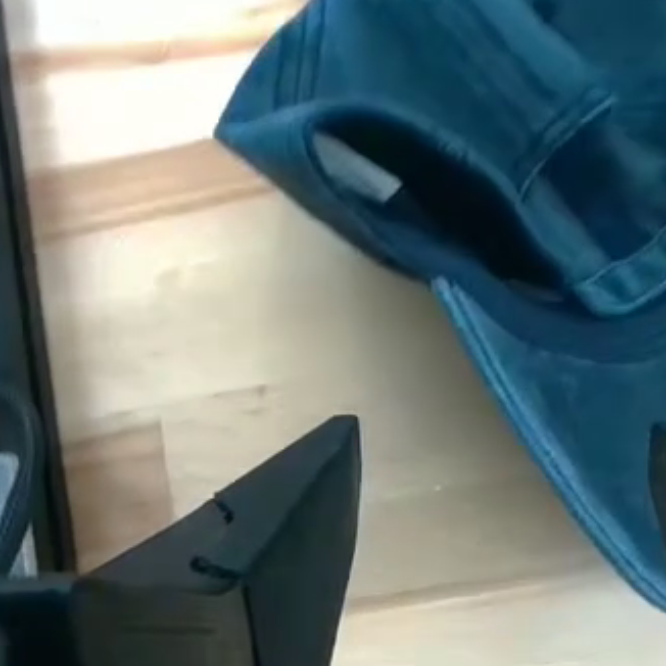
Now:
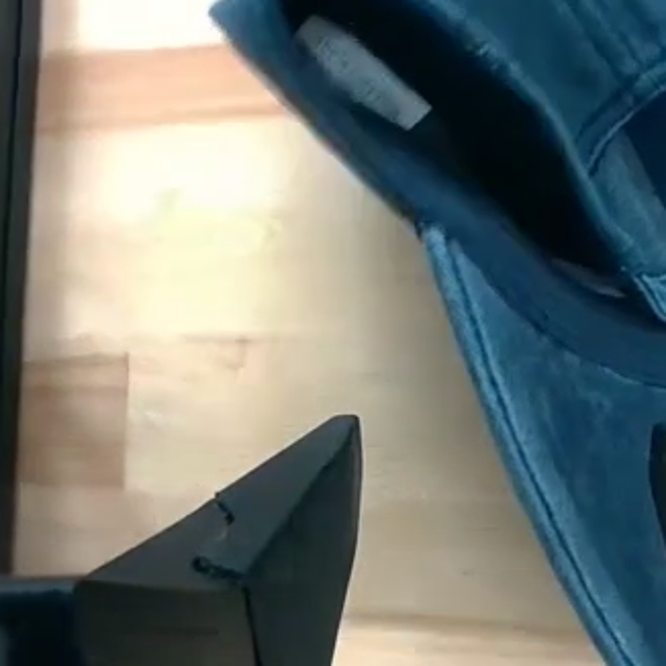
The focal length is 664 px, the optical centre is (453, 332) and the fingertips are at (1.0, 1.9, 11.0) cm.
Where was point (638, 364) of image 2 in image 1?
[589, 348]
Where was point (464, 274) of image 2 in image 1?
[466, 308]
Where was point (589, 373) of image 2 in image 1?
[558, 362]
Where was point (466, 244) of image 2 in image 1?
[463, 285]
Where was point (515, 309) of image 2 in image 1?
[501, 325]
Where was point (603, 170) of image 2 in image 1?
[530, 206]
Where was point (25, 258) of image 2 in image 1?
[47, 355]
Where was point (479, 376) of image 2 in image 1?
[490, 381]
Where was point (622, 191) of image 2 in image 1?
[546, 220]
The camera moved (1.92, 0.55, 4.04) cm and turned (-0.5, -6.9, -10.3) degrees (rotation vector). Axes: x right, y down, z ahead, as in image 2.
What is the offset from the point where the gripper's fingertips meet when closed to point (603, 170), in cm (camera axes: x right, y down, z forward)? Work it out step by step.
In image 1: (530, 206)
Lens distortion: small
Corrected for the turn = (530, 206) rotated by (0.5, 6.9, 10.3) degrees = (635, 220)
Disparity in y = 220 - 170 = 50 px
Pixels from centre = 220 - 332 = -112 px
Depth = (focal length * move down - pixels from centre * move ahead) / disparity = (664 * 0.55 - (-112) * 4.04) / 50 = (365.2 - (-452.48)) / 50 = 817.68 / 50 = 16.4 cm
Right of the camera = (x - centre x) * depth / focal length = (603 - 453) * 16.4 / 664 = 3.7 cm
Down from the camera = (y - centre y) * depth / focal length = (170 - 332) * 16.4 / 664 = -4.0 cm
Offset = (right, down, depth) - fingertips = (3.7, -4.0, 16.4) - (1.0, 1.9, 11.0) = (2.7, -5.9, 5.4) cm
Between the fingers? no
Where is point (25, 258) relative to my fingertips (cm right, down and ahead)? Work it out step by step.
In image 1: (47, 355)
Lens distortion: small
Corrected for the turn = (47, 355) rotated by (0.5, 6.9, 10.3) degrees = (152, 286)
Disparity in x = 152 - 25 = 127 px
Pixels from centre = 152 - 453 = -301 px
Depth = (focal length * move right - pixels from centre * move ahead) / disparity = (664 * 1.92 - (-301) * 4.04) / 127 = (1274.88 - (-1216.04)) / 127 = 2490.92 / 127 = 19.6 cm
Right of the camera ≈ -12.8 cm
Down from the camera ≈ -2.2 cm
Offset = (right, down, depth) - fingertips = (-12.8, -2.2, 19.6) - (1.0, 1.9, 11.0) = (-13.8, -4.1, 8.6) cm
Between the fingers? no
